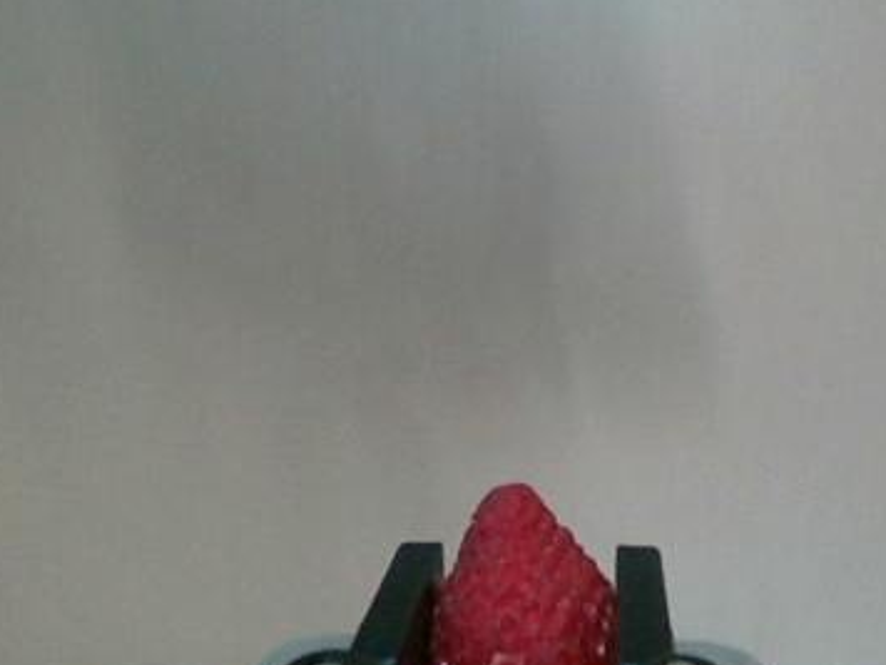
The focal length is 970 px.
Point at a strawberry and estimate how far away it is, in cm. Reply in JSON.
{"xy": [523, 618], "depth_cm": 13.0}
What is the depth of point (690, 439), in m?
0.24
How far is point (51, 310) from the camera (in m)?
0.25
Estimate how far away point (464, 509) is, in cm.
24.2
